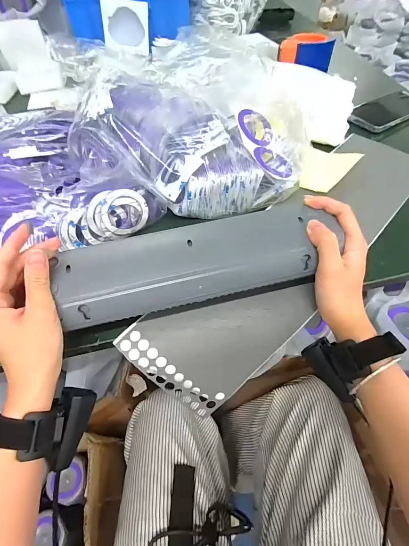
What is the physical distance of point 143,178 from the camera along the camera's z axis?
392 millimetres

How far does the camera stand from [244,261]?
31.4 cm

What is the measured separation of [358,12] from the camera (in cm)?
125.8

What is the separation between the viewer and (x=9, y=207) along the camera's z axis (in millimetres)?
384

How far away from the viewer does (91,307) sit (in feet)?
0.917

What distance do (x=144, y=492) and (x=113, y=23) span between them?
0.946 metres

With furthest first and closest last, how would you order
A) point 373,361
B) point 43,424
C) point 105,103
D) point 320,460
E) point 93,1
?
1. point 93,1
2. point 320,460
3. point 105,103
4. point 373,361
5. point 43,424

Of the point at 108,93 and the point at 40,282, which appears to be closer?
the point at 40,282

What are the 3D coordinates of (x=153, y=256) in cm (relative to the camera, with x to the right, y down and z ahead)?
(-5.2, -1.7, 31.0)

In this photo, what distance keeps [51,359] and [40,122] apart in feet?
1.385

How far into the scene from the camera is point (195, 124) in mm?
403

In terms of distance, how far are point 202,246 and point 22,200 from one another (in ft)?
0.838

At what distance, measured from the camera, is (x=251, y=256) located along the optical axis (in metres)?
0.313

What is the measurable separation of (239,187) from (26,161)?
0.309 meters

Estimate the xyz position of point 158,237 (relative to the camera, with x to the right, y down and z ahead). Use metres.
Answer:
(-0.048, -0.037, 0.313)

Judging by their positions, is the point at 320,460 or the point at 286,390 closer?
the point at 320,460

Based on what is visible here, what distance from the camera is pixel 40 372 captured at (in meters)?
0.250

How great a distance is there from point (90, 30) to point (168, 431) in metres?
0.906

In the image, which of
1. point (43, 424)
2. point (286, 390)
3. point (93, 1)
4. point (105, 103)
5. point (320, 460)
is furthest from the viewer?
point (93, 1)

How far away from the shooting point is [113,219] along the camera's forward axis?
1.304 feet

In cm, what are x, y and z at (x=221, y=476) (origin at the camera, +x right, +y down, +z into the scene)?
(3.0, 36.0, 53.4)

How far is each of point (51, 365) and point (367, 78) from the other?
0.834 metres

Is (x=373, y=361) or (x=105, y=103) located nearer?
(x=373, y=361)
